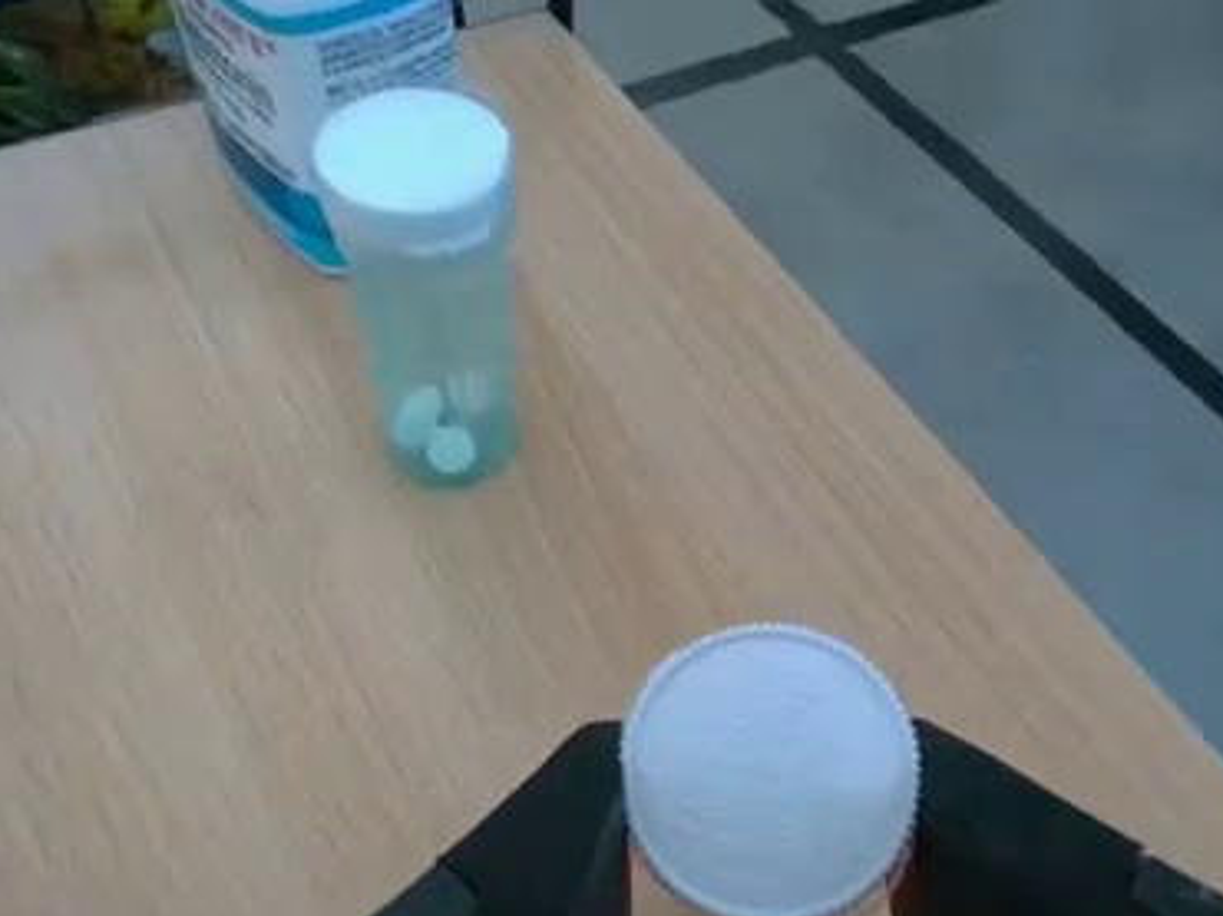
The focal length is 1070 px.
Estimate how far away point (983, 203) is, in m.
1.83
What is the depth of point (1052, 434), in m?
1.56
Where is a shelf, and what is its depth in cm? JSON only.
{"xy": [18, 596], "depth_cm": 17.0}
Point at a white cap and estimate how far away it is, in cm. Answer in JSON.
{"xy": [768, 768], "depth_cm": 9.2}
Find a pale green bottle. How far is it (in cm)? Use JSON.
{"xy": [428, 315], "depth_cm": 15.2}
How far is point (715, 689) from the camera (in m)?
0.10
